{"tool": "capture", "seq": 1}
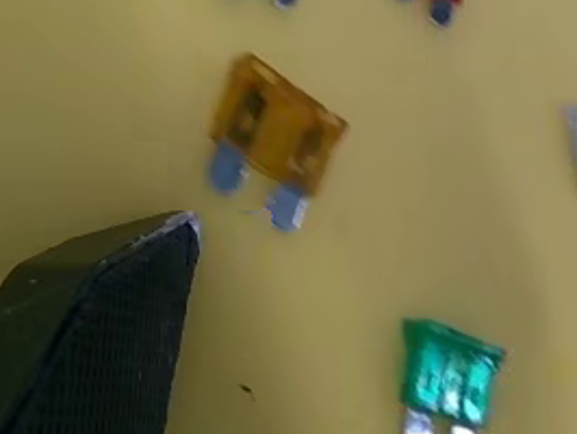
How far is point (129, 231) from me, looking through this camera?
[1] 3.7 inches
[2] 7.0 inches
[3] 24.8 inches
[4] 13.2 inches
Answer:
[1] 3.7 inches
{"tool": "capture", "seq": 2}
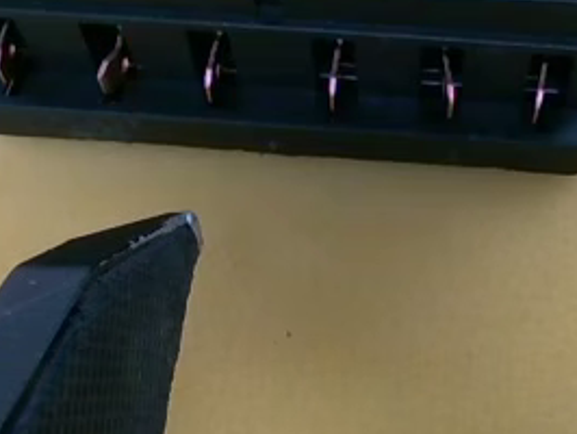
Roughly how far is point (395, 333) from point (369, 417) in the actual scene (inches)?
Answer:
0.5 inches.
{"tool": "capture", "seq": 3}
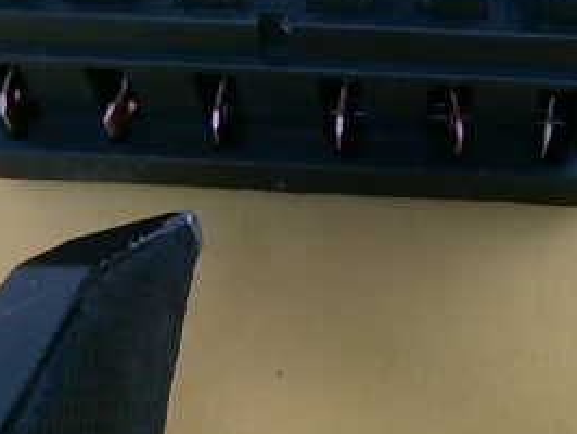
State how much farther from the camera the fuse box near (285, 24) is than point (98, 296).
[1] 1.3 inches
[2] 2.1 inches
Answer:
[1] 1.3 inches
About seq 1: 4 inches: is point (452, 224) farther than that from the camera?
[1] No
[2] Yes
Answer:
[2] Yes
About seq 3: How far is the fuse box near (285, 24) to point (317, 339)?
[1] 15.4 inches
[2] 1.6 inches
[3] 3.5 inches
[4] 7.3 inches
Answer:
[2] 1.6 inches
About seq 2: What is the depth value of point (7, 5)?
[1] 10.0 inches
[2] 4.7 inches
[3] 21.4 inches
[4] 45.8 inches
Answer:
[2] 4.7 inches
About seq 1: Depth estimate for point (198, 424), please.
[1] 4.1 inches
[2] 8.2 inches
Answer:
[1] 4.1 inches
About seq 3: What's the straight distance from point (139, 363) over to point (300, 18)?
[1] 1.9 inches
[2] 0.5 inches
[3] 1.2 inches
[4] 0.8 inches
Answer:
[1] 1.9 inches
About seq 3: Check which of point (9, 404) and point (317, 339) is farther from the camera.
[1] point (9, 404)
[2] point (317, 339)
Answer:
[2] point (317, 339)
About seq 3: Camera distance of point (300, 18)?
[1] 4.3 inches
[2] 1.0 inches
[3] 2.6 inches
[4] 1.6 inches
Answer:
[1] 4.3 inches
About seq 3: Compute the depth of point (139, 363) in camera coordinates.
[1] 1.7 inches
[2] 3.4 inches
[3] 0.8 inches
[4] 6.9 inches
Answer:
[2] 3.4 inches
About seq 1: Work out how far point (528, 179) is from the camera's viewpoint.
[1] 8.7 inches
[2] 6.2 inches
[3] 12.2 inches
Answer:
[2] 6.2 inches
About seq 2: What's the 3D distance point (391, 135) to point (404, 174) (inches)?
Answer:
0.3 inches.
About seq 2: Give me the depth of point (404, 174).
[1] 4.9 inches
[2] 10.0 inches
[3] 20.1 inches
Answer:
[1] 4.9 inches
